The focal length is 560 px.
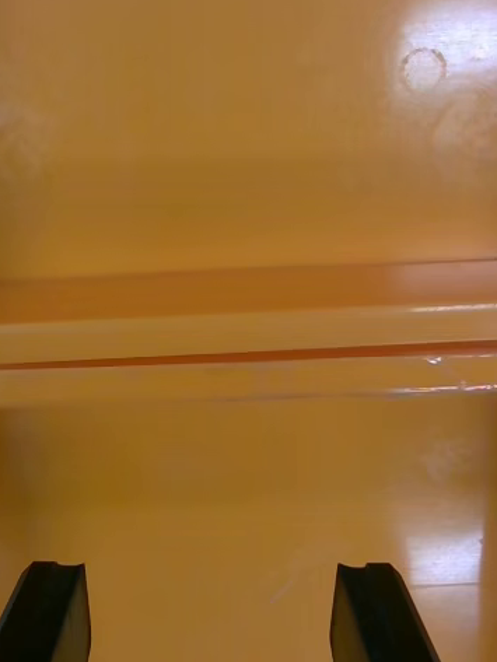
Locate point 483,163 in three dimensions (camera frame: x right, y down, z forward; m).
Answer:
(0.106, -0.076, 0.253)

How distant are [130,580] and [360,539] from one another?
0.126 meters

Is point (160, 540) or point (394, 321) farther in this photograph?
point (160, 540)

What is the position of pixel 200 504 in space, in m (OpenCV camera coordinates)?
(-0.025, 0.090, 0.291)

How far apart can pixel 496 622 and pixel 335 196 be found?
257mm

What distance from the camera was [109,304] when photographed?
21.6 cm

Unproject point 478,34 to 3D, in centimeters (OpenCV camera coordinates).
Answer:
(9.9, -12.8, 23.8)

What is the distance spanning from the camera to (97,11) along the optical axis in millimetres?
224

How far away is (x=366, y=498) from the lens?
296 millimetres

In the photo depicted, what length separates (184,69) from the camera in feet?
0.762

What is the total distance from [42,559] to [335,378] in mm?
198

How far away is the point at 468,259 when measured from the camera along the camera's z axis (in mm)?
266

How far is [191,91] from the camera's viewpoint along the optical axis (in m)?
0.235

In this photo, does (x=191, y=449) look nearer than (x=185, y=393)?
No

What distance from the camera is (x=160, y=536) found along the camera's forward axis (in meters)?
0.294

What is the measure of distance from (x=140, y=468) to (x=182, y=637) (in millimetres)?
108

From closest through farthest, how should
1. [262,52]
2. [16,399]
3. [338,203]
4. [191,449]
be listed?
[16,399] < [262,52] < [338,203] < [191,449]

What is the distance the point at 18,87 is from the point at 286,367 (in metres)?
0.166

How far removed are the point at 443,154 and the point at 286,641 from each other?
0.271 m

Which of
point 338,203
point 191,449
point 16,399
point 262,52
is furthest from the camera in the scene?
point 191,449

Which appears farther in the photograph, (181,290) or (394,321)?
(181,290)

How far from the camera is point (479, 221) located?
0.261m

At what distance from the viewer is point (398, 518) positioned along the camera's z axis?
301 millimetres
